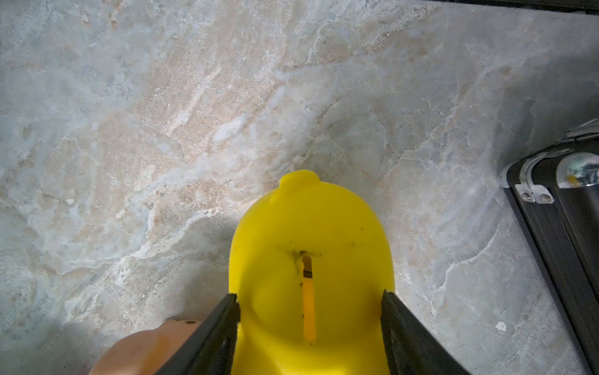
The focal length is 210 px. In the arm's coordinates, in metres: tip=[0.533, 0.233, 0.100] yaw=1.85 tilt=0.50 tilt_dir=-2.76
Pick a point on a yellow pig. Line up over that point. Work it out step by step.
Yellow pig: pixel (308, 221)
Where the gripper would land: (306, 305)
Offset right in the image: about 0.002 m
Offset up in the image: about 0.036 m
Image right, in the arm's axes = (cos(yaw), sin(yaw)) = (cos(1.85), sin(1.85)) = (-0.276, 0.961)
Image up, in the arm's axes = (-sin(yaw), cos(yaw)) = (-0.961, -0.276)
Move = offset right * image right + offset up * image up = 0.002 * (-0.276, 0.961) + 0.036 * (-0.961, -0.276) = (-0.035, -0.008) m
New position = tip + move = (0.533, 0.233) + (-0.035, -0.008) = (0.498, 0.225) m
Length of the move = sqrt((-0.035)^2 + (-0.008)^2) = 0.036 m
Lined up to begin with (within 0.02 m)? 0.036 >= 0.02, so no
